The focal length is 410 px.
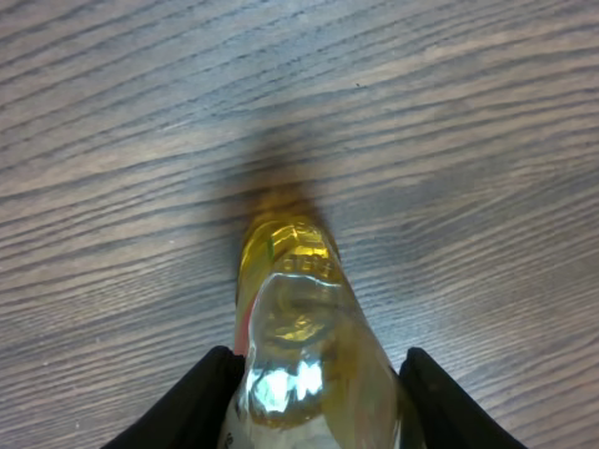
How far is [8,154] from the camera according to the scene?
17.5 cm

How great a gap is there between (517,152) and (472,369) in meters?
0.117

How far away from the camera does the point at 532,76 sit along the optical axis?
7.01 inches

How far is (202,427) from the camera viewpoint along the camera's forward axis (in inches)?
2.96

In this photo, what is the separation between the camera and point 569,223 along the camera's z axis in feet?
0.645

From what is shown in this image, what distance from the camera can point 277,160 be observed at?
0.595ft

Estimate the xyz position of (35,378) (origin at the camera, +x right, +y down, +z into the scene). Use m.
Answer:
(-0.129, 0.075, 0.202)

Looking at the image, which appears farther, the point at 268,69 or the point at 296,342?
the point at 268,69

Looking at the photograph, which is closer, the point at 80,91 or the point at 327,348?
the point at 327,348

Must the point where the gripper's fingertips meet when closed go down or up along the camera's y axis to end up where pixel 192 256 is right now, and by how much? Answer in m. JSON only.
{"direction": "up", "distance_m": 0.019}

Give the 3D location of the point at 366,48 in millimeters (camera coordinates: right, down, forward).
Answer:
(29, -75, 172)

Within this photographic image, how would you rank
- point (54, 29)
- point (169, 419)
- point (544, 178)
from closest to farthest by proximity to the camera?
point (169, 419), point (54, 29), point (544, 178)

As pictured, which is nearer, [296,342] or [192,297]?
[296,342]

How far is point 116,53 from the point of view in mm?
167

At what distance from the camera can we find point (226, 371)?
9.2cm

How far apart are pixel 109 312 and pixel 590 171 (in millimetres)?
242

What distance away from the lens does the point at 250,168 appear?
0.182m

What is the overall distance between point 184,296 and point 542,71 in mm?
195

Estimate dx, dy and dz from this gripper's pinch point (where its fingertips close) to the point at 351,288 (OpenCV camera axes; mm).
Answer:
(22, -3, 96)

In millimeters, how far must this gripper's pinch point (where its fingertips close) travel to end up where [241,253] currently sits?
103

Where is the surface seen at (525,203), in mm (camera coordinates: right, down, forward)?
(111, -10, 193)

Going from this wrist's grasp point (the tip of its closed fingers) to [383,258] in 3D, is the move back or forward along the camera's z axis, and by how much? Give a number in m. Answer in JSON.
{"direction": "forward", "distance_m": 0.101}

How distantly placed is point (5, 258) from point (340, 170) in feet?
0.512

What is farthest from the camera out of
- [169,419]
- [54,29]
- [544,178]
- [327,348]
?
[544,178]

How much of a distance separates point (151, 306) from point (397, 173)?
13.2cm

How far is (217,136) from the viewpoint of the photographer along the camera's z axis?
178 mm

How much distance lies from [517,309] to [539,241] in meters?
0.038
